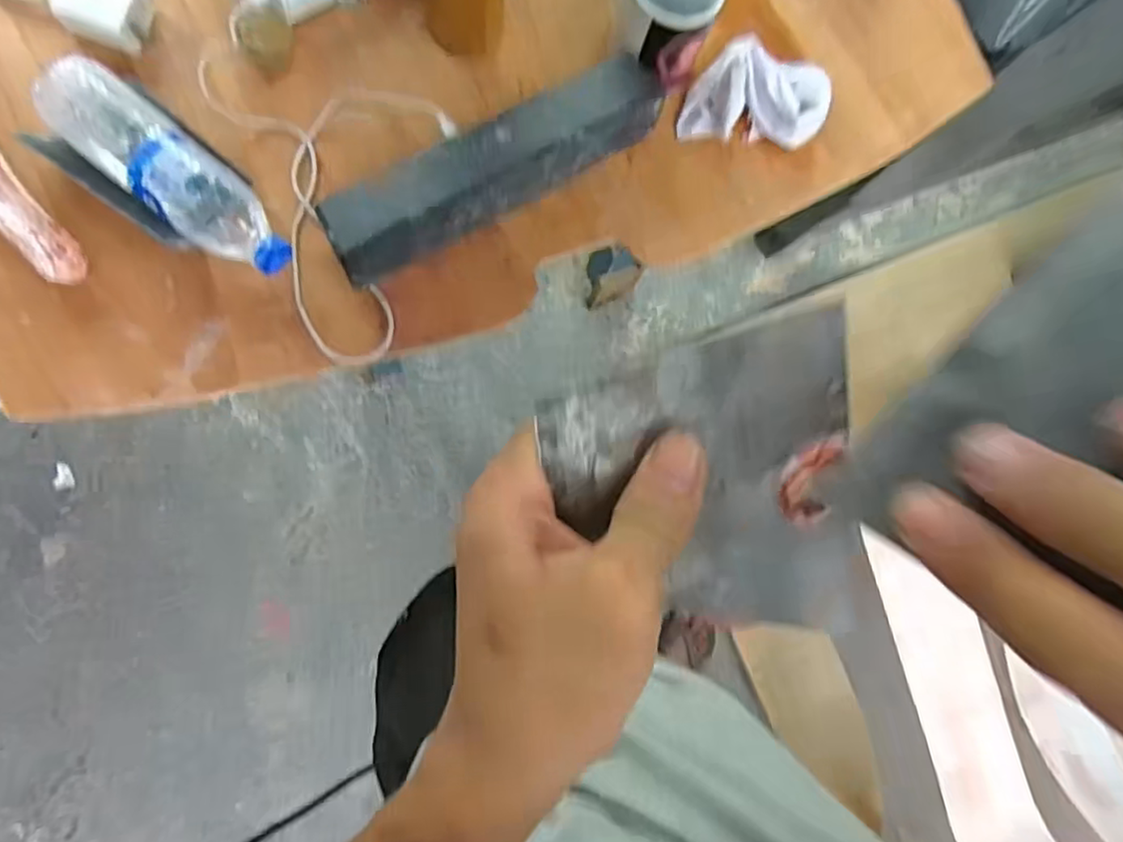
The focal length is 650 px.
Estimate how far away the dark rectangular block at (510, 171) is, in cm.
54.6
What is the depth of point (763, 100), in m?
0.595
